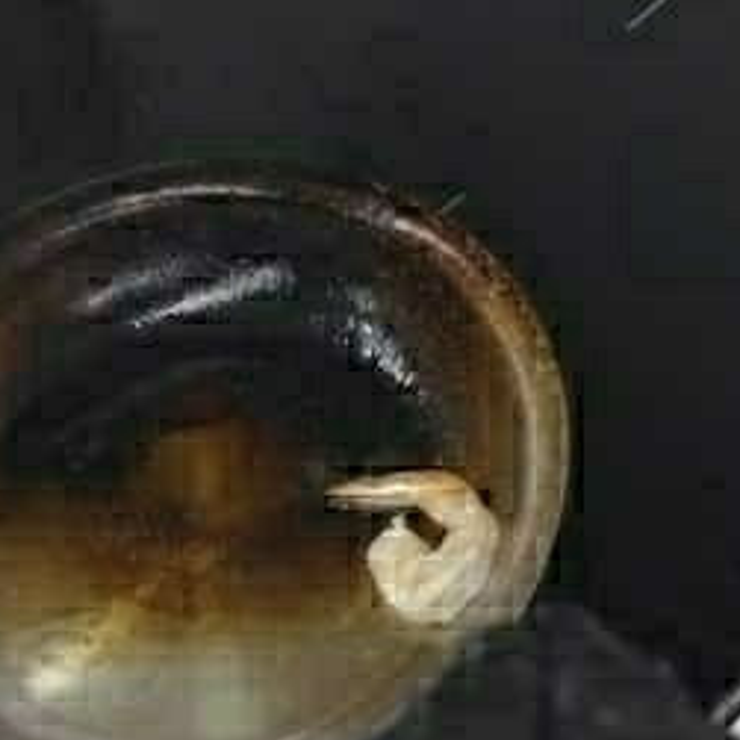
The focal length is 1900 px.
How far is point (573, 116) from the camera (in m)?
0.582
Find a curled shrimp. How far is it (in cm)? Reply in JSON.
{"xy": [428, 585], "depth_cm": 50.1}
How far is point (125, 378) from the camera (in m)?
0.533
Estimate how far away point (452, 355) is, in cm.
52.1
